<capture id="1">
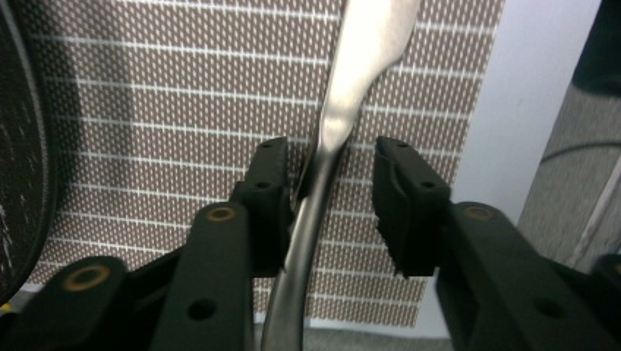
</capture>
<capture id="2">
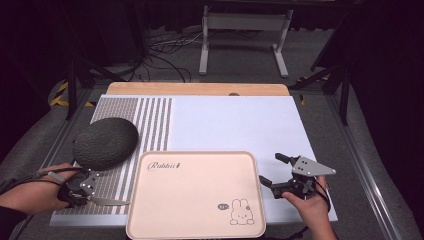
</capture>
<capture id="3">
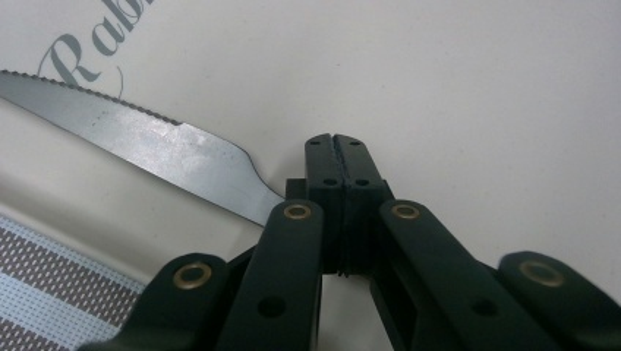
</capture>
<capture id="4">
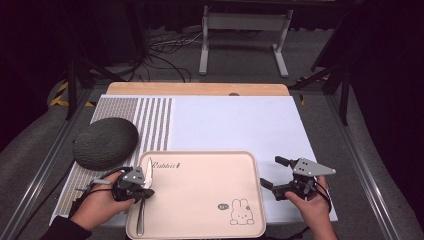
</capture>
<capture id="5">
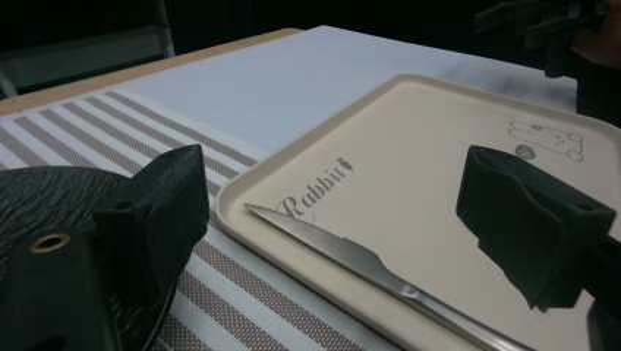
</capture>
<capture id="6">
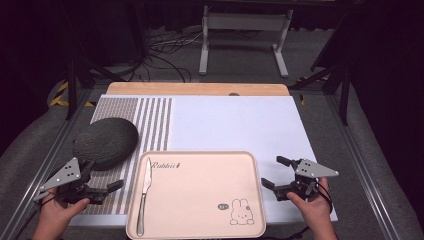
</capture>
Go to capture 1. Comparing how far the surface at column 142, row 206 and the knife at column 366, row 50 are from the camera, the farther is the surface at column 142, row 206.
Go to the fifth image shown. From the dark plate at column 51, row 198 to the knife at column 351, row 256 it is 8.0 inches.
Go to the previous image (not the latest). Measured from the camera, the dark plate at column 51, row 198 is 8.3 inches away.
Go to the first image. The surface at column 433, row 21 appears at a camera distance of 3.7 inches.
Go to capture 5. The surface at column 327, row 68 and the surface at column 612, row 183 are 15.0 inches apart.
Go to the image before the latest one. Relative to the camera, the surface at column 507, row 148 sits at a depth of 13.1 inches.
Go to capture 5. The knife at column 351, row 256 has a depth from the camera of 8.0 inches.
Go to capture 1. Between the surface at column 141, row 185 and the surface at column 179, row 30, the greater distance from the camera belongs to the surface at column 141, row 185.
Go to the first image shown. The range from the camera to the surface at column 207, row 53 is 3.9 inches.
